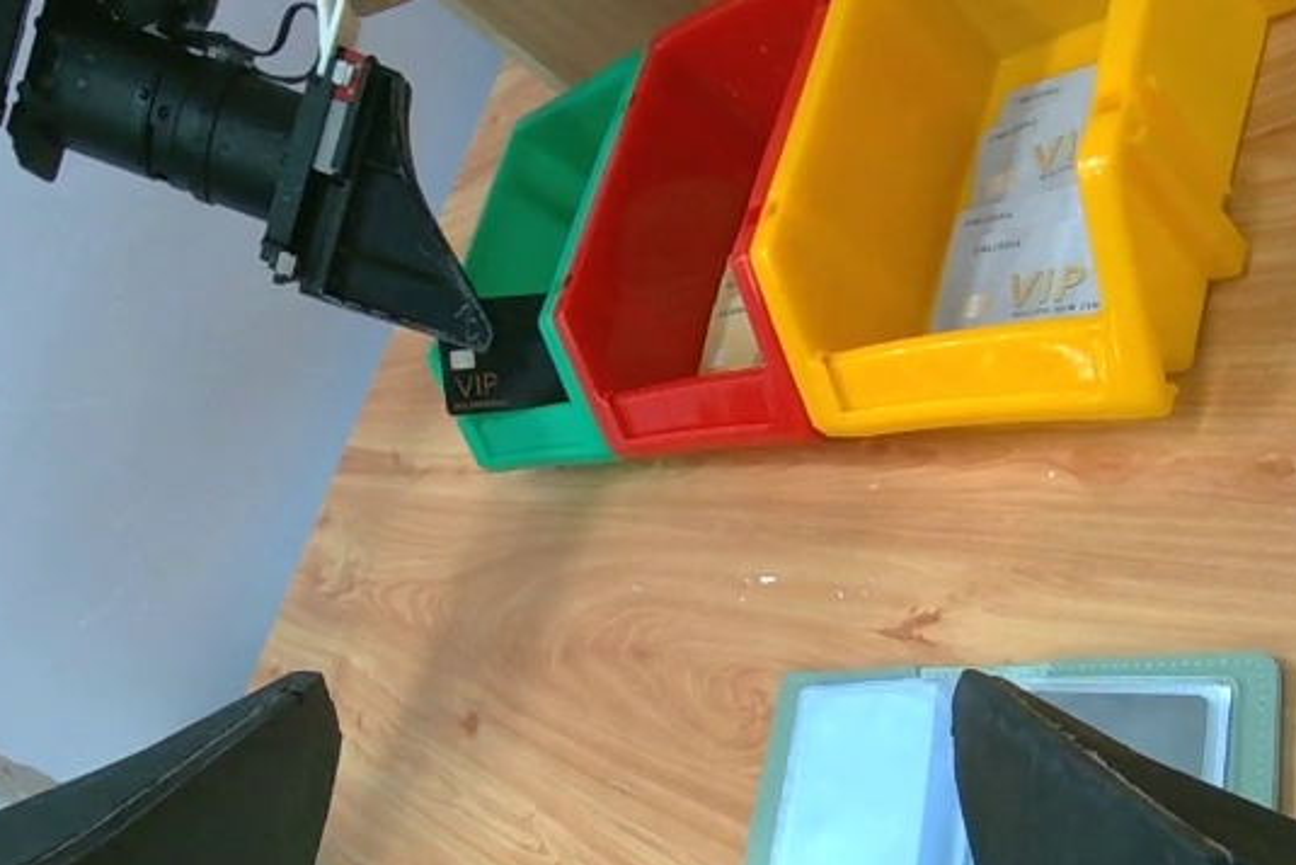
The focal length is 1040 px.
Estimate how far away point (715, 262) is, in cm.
47.2
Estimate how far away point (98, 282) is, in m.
0.754
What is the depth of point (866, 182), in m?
0.351
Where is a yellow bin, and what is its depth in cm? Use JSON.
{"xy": [926, 61], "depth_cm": 36.6}
